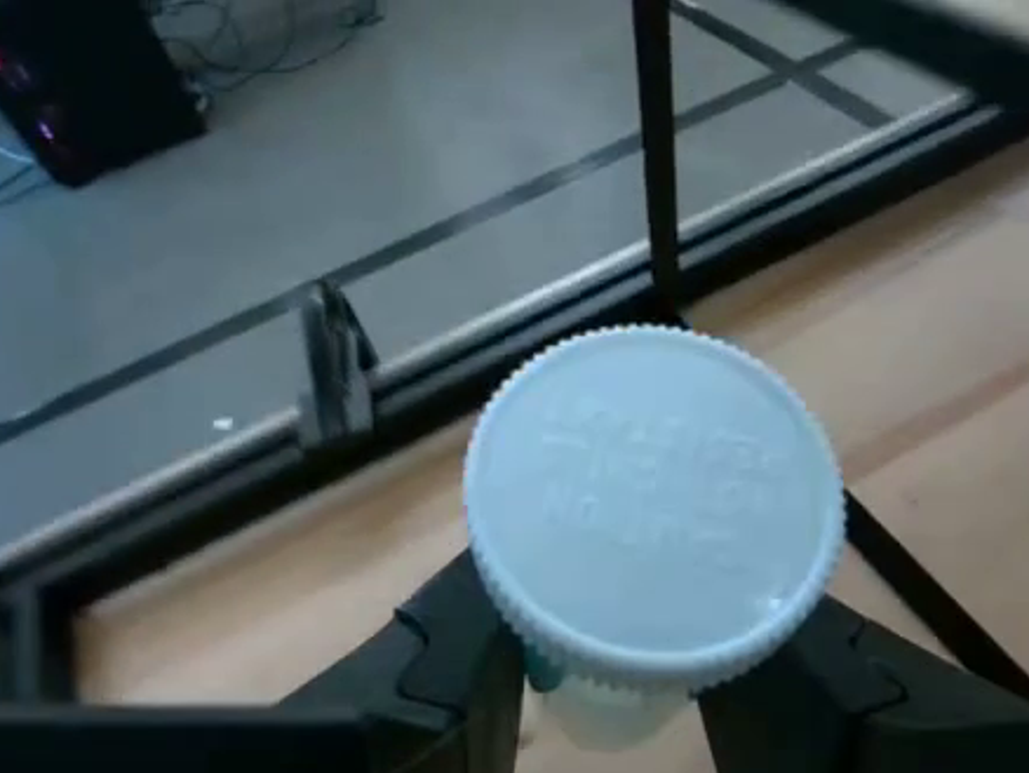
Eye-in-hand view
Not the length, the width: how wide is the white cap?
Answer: 32 mm
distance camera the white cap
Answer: 65 mm
